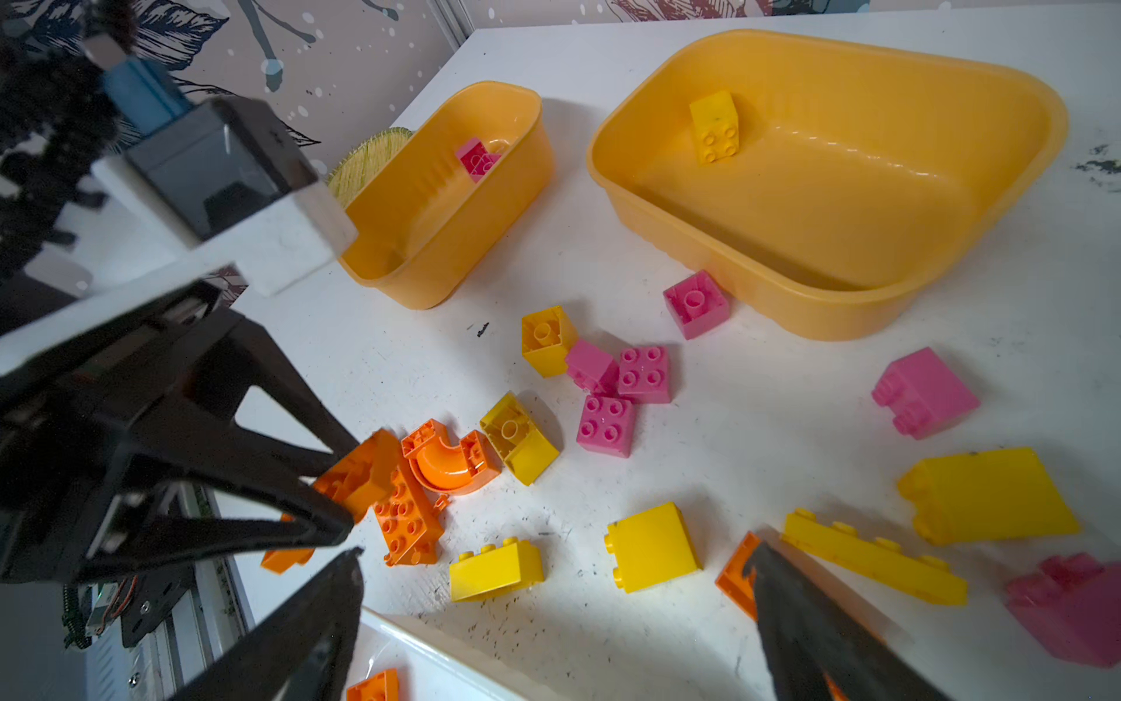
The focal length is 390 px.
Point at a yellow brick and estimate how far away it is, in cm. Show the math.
Location: (648, 544)
Edge pixels: (616, 560), (687, 534)
Apparent size = sqrt((687 - 616)**2 + (560 - 534)**2) = 76 px
Physical size ~ 3.9 cm
Distance = focal length * physical size / apparent size = 390 * 3.9 / 76 = 20.0 cm
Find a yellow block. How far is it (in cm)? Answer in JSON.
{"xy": [978, 495], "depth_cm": 16.4}
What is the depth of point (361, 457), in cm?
17.6
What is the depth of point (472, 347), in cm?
35.8
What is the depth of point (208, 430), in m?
0.128
